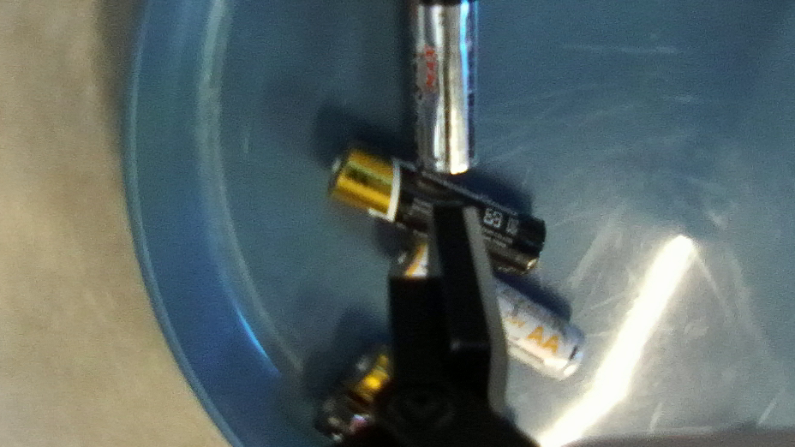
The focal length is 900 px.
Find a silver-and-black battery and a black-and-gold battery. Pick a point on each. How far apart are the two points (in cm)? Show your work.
Silver-and-black battery: pixel (447, 54), depth ≈ 18.7 cm
Black-and-gold battery: pixel (373, 185), depth ≈ 19.2 cm
Difference across the image ≈ 3.1 cm
Depth difference = 19.2 − 18.7 = 0.5 cm
Total distance = √(difference across the image² + depth difference²) = √(3.1² + 0.5²) = 3.1 cm
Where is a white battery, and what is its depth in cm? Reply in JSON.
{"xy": [545, 334], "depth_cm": 21.2}
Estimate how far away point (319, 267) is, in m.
0.21
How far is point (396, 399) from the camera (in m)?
0.11
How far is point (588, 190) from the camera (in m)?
0.21
